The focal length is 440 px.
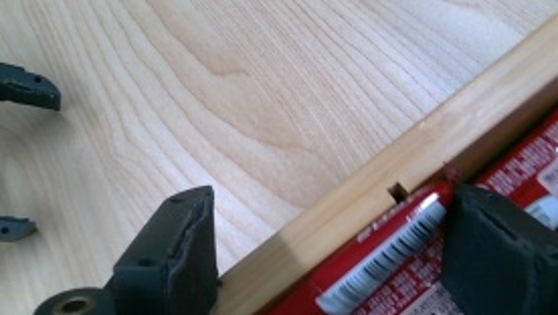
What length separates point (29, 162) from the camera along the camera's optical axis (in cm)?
23.5

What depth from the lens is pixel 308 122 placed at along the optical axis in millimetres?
195

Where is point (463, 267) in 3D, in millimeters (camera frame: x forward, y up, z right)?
(79, -20, 34)

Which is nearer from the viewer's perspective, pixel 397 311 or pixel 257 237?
pixel 397 311

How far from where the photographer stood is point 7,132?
0.25 meters

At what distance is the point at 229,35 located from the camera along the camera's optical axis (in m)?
0.23

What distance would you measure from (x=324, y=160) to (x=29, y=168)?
157 mm

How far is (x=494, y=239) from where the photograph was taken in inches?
2.78

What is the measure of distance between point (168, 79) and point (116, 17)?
0.06 metres

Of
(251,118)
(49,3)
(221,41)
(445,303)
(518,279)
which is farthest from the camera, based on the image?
(49,3)

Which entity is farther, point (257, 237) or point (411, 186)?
point (257, 237)

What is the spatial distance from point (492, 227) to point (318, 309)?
42 millimetres

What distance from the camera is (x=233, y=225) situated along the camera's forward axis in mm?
186

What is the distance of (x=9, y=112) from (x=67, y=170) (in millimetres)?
63

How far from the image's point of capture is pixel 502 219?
73 mm

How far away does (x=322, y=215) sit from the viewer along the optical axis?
0.10 m

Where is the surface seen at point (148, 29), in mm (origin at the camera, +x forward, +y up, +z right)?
(246, 69, -70)

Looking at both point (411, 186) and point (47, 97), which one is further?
point (47, 97)

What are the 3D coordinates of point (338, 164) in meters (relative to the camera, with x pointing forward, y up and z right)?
(0.183, -0.003, 0.025)

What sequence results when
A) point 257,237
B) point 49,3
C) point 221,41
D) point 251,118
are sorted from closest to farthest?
point 257,237
point 251,118
point 221,41
point 49,3

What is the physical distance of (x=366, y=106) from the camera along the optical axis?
0.19 m

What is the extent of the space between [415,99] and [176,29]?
0.13 metres

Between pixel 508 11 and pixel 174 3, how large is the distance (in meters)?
0.17
